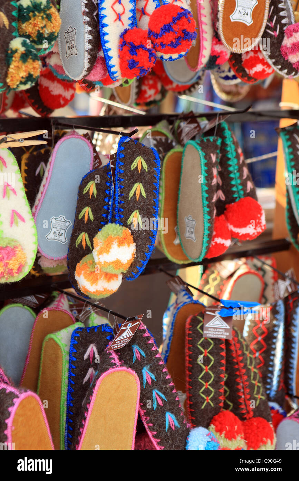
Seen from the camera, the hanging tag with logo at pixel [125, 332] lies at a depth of 1.039 meters.
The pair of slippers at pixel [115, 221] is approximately 0.122 meters in width.
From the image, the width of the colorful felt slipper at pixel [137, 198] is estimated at 0.061 meters.
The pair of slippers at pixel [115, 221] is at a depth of 1.002 meters.
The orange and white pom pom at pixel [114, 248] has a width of 0.070 meters.
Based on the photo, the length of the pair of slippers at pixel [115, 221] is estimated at 0.235 meters.
